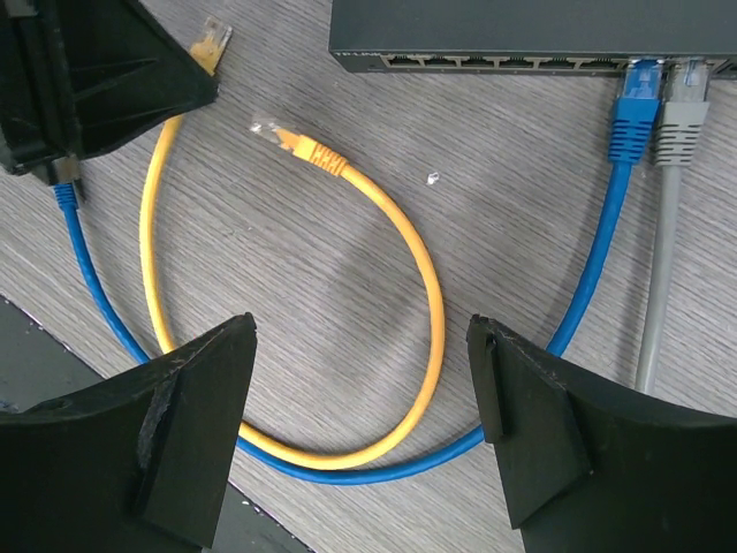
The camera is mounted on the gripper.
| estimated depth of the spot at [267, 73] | 21 cm |
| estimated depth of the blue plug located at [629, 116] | 16 cm |
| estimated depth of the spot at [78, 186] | 25 cm |
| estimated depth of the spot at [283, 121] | 21 cm |
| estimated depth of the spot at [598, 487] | 7 cm |
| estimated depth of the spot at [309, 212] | 21 cm |
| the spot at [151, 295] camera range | 23 cm |
